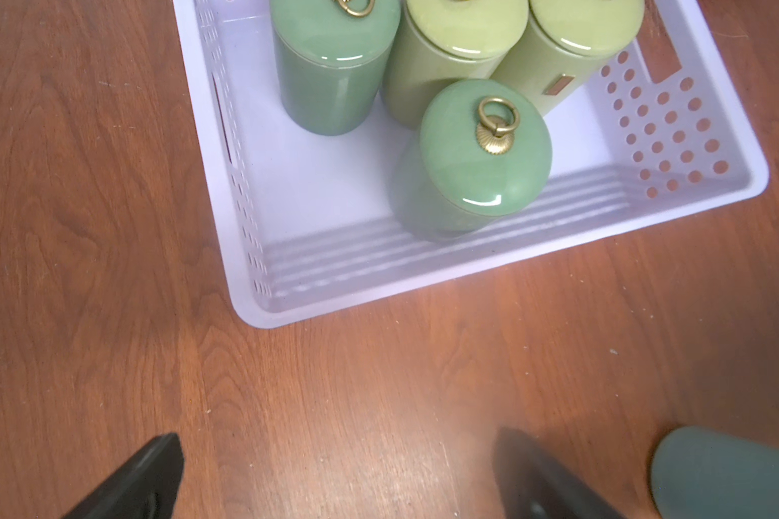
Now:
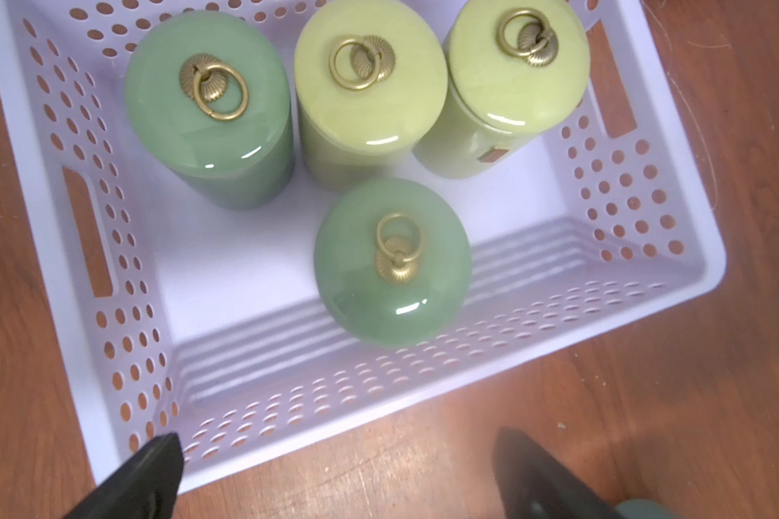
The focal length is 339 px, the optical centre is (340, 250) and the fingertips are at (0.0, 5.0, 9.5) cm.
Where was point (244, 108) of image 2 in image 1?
[370, 10]
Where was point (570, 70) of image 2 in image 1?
[630, 4]
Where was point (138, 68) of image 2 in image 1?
out of view
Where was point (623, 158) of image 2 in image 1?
[668, 98]
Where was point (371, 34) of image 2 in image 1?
out of view
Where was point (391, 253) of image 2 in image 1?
[492, 124]
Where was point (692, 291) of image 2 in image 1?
[739, 196]
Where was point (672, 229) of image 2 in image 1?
[716, 151]
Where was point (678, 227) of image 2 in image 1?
[722, 148]
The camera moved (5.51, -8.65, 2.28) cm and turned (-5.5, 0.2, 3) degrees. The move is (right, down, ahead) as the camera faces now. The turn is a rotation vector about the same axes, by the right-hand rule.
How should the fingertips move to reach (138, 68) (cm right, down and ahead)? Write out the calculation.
Match in image 1: out of view, so can't triangulate
Depth ≈ 16.2 cm
Right of the camera ≈ -9.7 cm
Down from the camera ≈ -8.2 cm
Offset = (right, down, depth) - fingertips = (-9.7, -8.2, 16.2) - (0.0, 5.0, 9.5) = (-9.7, -13.2, 6.7) cm
Would closing now pinch that exact spot? no
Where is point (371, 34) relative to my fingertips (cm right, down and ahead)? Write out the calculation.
Match in image 1: out of view, so can't triangulate
Depth ≈ 16.9 cm
Right of the camera ≈ 1.5 cm
Down from the camera ≈ -10.1 cm
Offset = (right, down, depth) - fingertips = (1.5, -10.1, 16.9) - (0.0, 5.0, 9.5) = (1.5, -15.1, 7.4) cm
Would closing now pinch that exact spot? no
